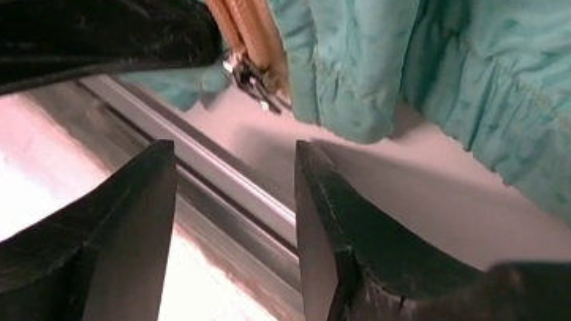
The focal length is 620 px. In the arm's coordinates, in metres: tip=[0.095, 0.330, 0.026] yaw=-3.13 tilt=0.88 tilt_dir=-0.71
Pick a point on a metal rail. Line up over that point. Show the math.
Metal rail: pixel (212, 177)
Where the gripper would land: (264, 142)
Error right in the image ≈ -0.018 m
Error up in the image ≈ -0.017 m
Image right, in the arm's axes = (cos(yaw), sin(yaw)) = (cos(-3.13), sin(-3.13)) = (-1.000, -0.012)
Image up, in the arm's axes = (-sin(yaw), cos(yaw)) = (0.012, -1.000)
Move = error right × image right + error up × image up = -0.018 × (-1.000, -0.012) + (-0.017) × (0.012, -1.000) = (0.018, 0.017) m
Target = tip + move = (0.095, 0.330) + (0.018, 0.017) = (0.113, 0.347) m
Distance to move = √(0.018² + 0.017²) = 0.025 m
Lined up before the move (within 0.02 m)? 0.025 ≥ 0.02, so no
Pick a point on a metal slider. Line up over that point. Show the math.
Metal slider: pixel (253, 79)
Where the gripper would land: (264, 142)
Error right in the image ≈ 0.009 m
Error up in the image ≈ 0.023 m
Image right, in the arm's axes = (cos(yaw), sin(yaw)) = (cos(-3.13), sin(-3.13)) = (-1.000, -0.012)
Image up, in the arm's axes = (-sin(yaw), cos(yaw)) = (0.012, -1.000)
Move = error right × image right + error up × image up = 0.009 × (-1.000, -0.012) + 0.023 × (0.012, -1.000) = (-0.009, -0.023) m
Target = tip + move = (0.095, 0.330) + (-0.009, -0.023) = (0.086, 0.307) m
Distance to move = √((-0.009)² + (-0.023)²) = 0.025 m
Lined up before the move (within 0.02 m)? 0.025 ≥ 0.02, so no
